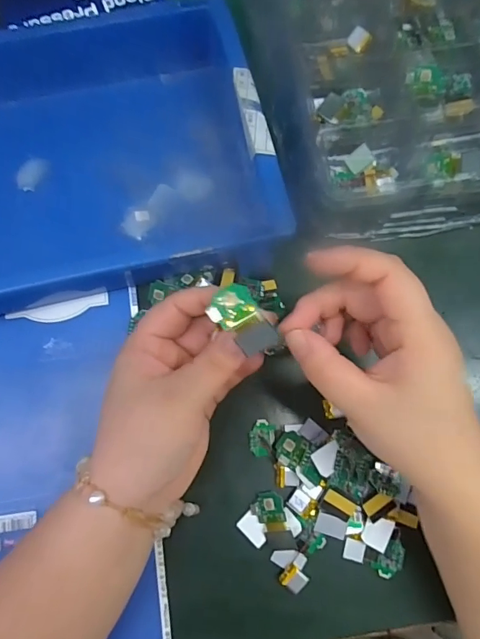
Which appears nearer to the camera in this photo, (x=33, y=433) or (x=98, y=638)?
(x=98, y=638)

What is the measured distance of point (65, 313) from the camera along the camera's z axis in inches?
13.26

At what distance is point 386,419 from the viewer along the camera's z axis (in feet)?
0.74

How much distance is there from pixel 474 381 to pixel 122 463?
26.3cm

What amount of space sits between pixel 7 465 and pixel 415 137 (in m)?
0.38

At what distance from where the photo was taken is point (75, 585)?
9.12 inches

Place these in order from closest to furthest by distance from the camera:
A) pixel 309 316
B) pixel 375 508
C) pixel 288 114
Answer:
pixel 309 316 → pixel 375 508 → pixel 288 114

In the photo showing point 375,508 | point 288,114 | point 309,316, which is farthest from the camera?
point 288,114

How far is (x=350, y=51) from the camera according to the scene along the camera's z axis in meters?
0.35

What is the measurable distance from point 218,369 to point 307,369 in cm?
4.7

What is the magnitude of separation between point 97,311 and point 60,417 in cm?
8.1

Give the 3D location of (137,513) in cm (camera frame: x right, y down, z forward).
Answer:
(-5.4, 10.4, 24.0)

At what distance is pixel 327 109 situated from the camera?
34.0 cm

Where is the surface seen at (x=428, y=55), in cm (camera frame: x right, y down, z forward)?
(14.7, -20.7, 35.2)

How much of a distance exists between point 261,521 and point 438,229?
0.829ft

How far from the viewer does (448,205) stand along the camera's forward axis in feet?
1.06

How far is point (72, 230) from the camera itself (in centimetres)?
36.4

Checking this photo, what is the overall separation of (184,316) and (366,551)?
20.7cm

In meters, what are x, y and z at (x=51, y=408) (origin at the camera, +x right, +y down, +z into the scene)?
(-0.138, 0.065, 0.327)

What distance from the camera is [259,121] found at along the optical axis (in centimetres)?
31.0

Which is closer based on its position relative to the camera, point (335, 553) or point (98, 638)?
point (98, 638)

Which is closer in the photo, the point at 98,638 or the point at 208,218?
the point at 98,638

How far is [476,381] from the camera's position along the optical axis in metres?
0.34
